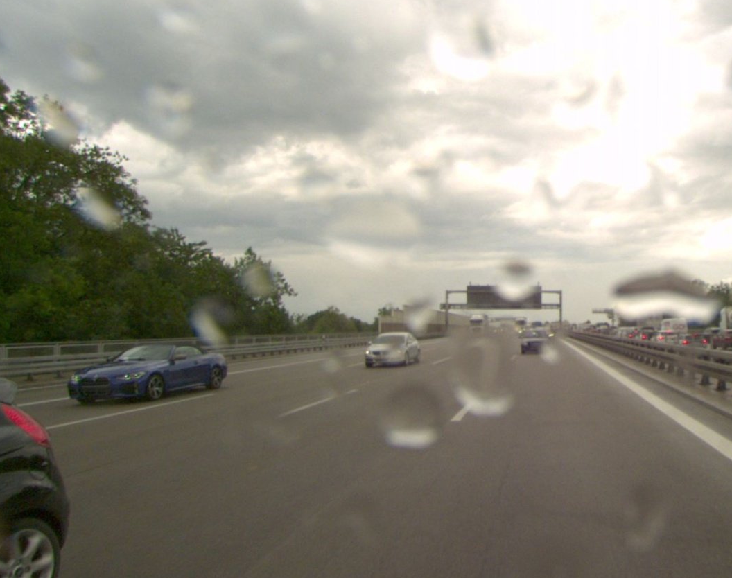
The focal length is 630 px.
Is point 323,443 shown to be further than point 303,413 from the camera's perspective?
No

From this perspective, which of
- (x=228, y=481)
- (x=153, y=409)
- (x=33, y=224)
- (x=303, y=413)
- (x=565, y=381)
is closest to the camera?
(x=228, y=481)

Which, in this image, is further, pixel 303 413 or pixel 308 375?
pixel 308 375

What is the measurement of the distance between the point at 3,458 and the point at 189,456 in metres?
5.90

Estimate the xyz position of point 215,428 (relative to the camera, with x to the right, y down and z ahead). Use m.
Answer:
(-2.44, 2.52, 12.31)

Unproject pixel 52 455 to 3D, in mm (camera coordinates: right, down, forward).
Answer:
(-1783, 1032, 4455)

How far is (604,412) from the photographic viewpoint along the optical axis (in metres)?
10.8

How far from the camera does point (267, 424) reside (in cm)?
1250

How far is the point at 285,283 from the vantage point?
54271 mm

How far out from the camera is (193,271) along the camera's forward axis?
1826 inches

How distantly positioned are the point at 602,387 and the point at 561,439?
7242mm

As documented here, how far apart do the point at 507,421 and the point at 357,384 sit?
9.64 m

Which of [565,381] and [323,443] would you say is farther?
[565,381]

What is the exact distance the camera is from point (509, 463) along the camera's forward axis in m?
7.24

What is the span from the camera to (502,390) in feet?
51.9

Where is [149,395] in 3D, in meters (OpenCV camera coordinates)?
(-4.81, 2.62, 17.04)

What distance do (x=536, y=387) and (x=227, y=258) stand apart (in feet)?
143

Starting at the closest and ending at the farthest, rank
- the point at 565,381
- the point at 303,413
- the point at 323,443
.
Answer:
the point at 323,443
the point at 303,413
the point at 565,381

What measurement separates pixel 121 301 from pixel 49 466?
3470cm

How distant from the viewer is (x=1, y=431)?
13.9 feet

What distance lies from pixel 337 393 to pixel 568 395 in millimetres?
6337

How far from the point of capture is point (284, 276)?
177 ft

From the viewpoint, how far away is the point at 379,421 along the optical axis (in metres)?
11.9
